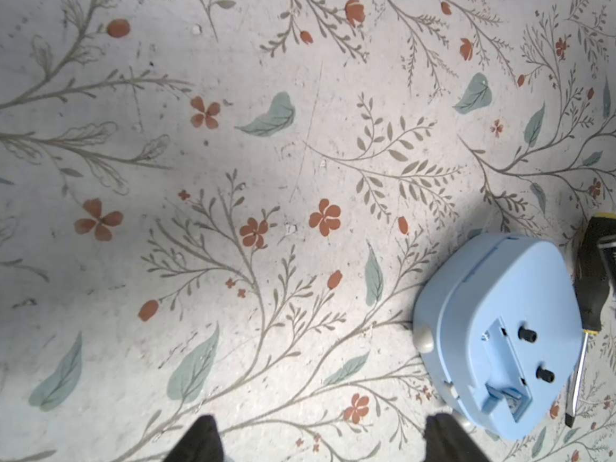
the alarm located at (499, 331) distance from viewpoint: 17.6 cm
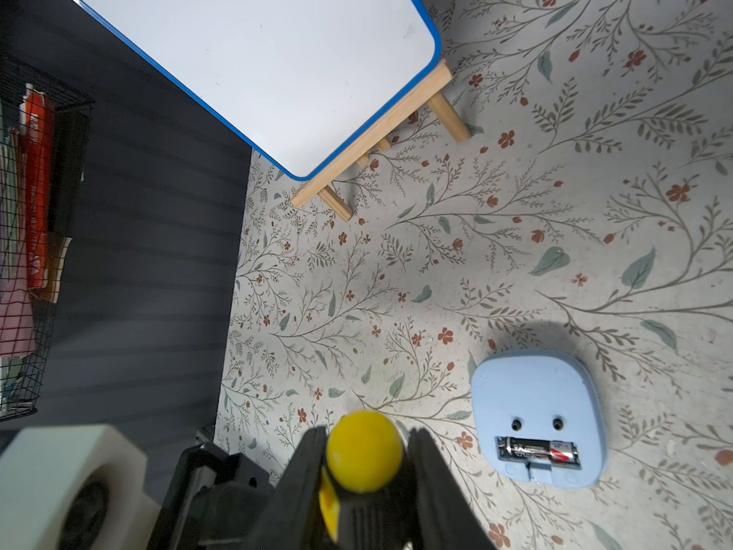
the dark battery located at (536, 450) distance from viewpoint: 23.7 cm
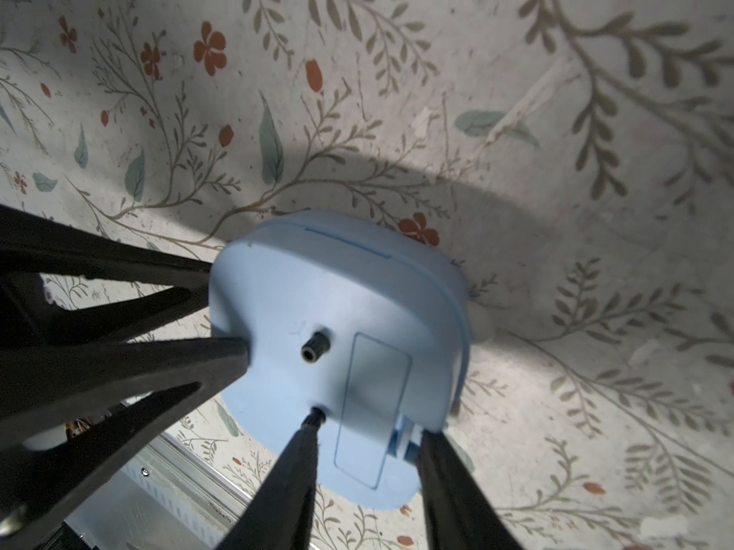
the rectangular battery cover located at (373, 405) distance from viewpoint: 9.3 cm
